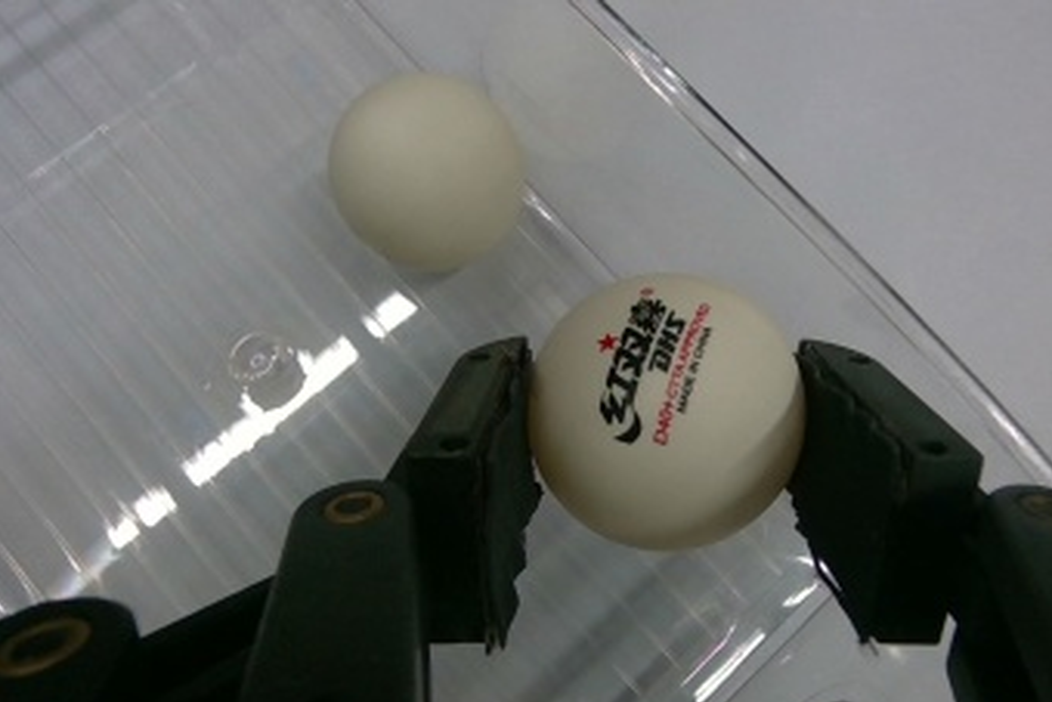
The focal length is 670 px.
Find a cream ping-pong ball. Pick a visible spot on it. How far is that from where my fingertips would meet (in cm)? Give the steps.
Where the fingertips would meet: at (661, 410), depth ≈ 11.2 cm
Cream ping-pong ball: at (425, 162), depth ≈ 12.2 cm
Forward = object depth - fingertip depth = 12.2 - 11.2 = 1.0 cm
Right of the fingertips ≈ -4.2 cm
Down from the fingertips ≈ -4.5 cm
Distance = √(forward² + right² + down²) = √(1.0² + (-4.2)² + (-4.5)²) = 6.2 cm
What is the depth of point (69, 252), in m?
0.158
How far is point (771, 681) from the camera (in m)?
0.149
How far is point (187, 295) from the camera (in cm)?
15.7
